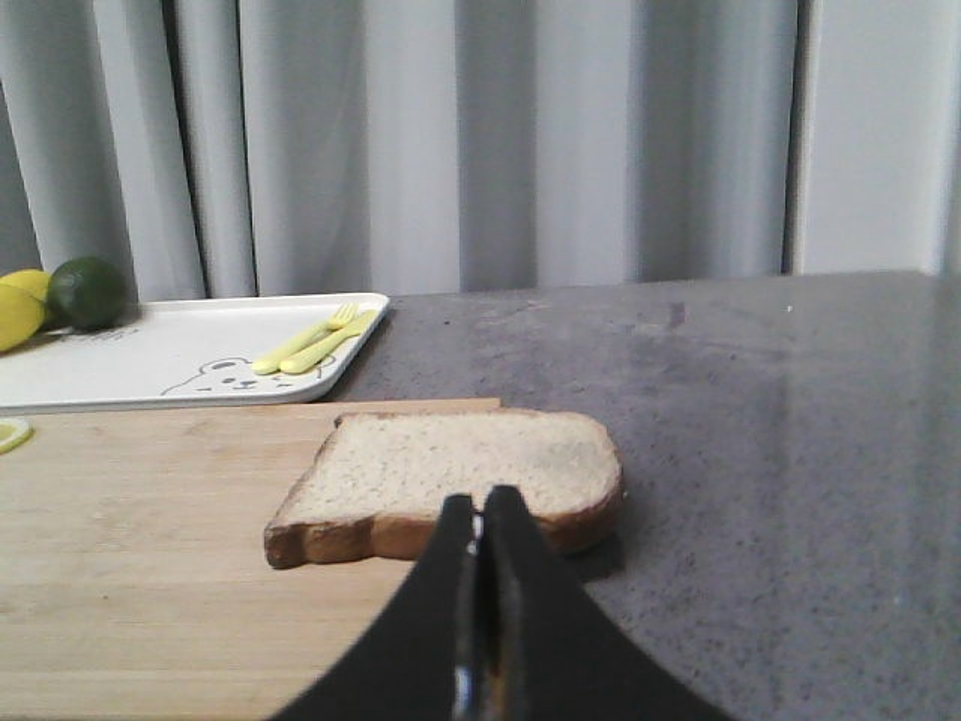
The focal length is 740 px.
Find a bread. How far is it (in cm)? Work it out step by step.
Location: (379, 481)
Opposite edges: (290, 492), (620, 474)
Span in the image = sqrt((620 - 290)**2 + (492 - 474)**2) = 330 px
Real span ~ 13.7 cm
Depth = focal length * real span / span in the image = 740 * 13.7 / 330 = 30.7 cm
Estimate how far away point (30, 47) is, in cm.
73.8
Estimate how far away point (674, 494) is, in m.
0.350
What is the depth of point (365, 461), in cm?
32.9
